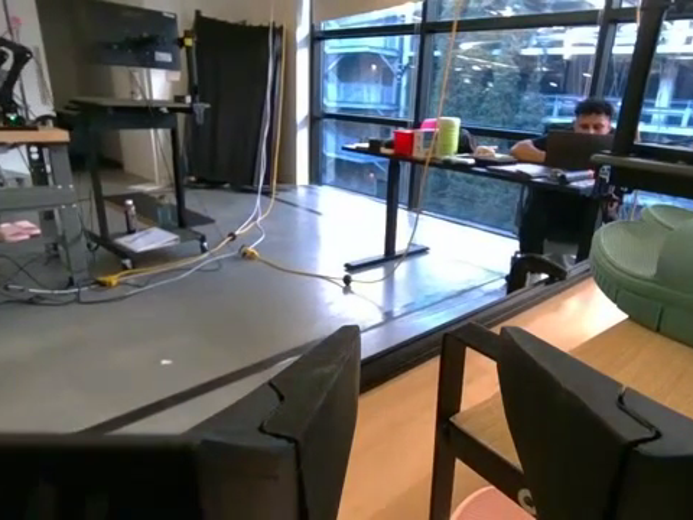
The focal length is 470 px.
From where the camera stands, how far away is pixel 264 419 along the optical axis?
0.064 m

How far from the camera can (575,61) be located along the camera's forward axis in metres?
2.985

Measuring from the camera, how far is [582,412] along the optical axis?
6.2 centimetres

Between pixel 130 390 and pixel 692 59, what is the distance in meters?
3.324

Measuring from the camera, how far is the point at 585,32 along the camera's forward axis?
2897 millimetres

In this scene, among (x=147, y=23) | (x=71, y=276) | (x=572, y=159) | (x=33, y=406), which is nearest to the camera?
(x=33, y=406)

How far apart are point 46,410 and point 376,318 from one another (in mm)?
1384

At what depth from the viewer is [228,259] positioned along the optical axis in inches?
123.38

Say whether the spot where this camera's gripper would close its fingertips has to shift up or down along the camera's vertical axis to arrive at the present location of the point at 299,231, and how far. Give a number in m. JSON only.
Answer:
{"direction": "up", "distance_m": 0.234}

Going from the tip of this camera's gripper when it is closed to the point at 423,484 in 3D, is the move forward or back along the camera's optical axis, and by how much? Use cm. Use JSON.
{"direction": "forward", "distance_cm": 20.5}

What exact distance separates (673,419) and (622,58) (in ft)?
11.321

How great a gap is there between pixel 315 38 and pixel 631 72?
4126mm

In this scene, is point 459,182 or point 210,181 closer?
point 459,182

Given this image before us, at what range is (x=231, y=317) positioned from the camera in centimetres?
236.6

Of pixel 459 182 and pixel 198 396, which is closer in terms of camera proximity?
pixel 198 396

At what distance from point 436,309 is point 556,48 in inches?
79.88

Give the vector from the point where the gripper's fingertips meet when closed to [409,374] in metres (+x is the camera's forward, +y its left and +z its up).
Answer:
(0.331, -0.040, -0.089)

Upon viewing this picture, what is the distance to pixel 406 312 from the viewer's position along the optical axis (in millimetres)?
2441

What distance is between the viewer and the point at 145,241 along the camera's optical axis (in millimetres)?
3193

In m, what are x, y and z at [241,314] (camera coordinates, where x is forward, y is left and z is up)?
(2.402, 0.518, -0.273)

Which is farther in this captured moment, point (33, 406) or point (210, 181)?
point (210, 181)

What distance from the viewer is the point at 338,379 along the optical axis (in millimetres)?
79

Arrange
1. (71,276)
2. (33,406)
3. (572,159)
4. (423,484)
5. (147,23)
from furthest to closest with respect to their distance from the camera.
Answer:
(147,23)
(71,276)
(572,159)
(33,406)
(423,484)

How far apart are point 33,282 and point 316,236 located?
1.725 metres

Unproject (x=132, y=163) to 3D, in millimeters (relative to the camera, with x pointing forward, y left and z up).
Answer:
(4764, 2076, 935)

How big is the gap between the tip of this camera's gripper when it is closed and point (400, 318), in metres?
2.309

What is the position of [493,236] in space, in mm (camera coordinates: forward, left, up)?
(3529, -1135, 183)
